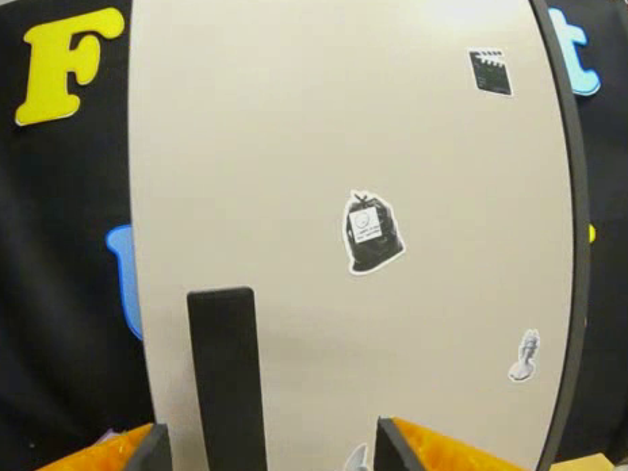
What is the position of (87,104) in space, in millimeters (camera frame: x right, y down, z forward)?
(-435, -298, 751)

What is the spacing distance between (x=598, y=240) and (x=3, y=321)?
126.1 cm

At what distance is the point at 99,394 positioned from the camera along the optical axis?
767 mm

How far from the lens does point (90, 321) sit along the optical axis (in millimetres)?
766

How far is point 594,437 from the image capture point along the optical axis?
2.644 feet

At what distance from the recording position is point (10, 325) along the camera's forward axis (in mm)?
752

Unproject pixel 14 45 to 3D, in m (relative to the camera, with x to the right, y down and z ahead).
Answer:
(-0.647, -0.497, 0.731)

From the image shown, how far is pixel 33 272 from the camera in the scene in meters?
0.76

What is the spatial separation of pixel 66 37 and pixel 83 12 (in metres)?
0.07

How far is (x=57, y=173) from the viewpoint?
75.8cm

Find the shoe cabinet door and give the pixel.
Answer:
[340, 188]

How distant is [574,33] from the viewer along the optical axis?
2.531ft

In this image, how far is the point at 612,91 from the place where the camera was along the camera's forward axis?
0.78m

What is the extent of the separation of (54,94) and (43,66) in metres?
0.09

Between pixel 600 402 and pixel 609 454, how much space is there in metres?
0.22
